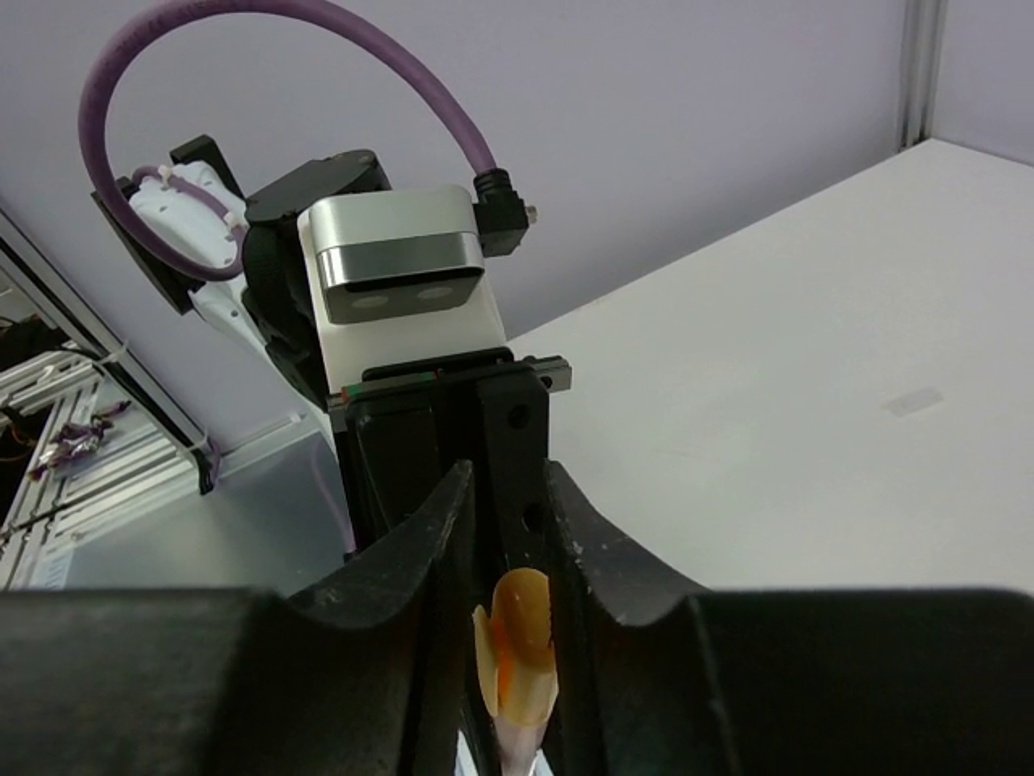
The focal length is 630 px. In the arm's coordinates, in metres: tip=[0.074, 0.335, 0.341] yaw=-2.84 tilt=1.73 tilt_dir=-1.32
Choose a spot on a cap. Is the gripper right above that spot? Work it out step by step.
Cap: at (525, 655)
Going straight down, the gripper lands: below the picture
Gap right in the picture ≈ -0.002 m
Gap up in the picture ≈ -0.035 m, ignoring height (the point only appears above the landing spot because of the viewpoint)
Picture right, in the arm's axes = (cos(yaw), sin(yaw)) = (cos(-2.84), sin(-2.84)) = (-0.955, -0.297)
Picture up, in the arm's axes = (-sin(yaw), cos(yaw)) = (0.297, -0.955)
Move = gap right × picture right + gap up × picture up = -0.002 × (-0.955, -0.297) + (-0.035) × (0.297, -0.955) = (-0.008, 0.034) m
New position = tip + move = (0.074, 0.335) + (-0.008, 0.034) = (0.066, 0.369) m
Length of the move = √((-0.008)² + 0.034²) = 0.035 m
Lined up (within 0.02 m)? 0.035 ≥ 0.02, so no
